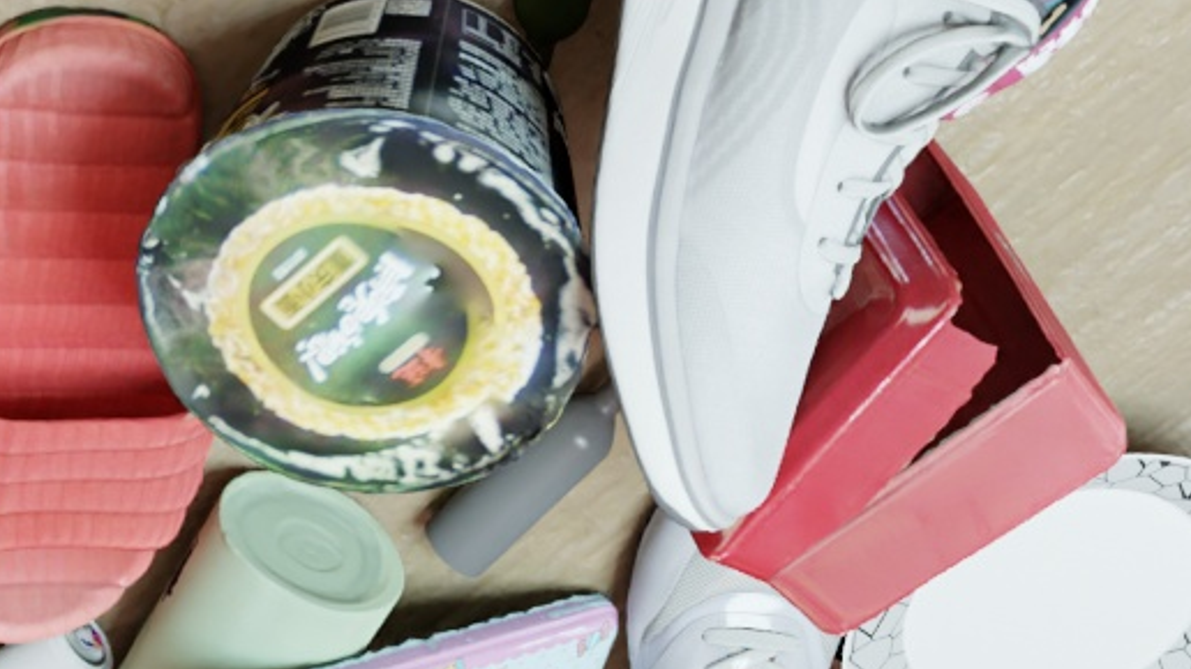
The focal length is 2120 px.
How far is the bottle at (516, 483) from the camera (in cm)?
79.7
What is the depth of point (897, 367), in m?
0.657
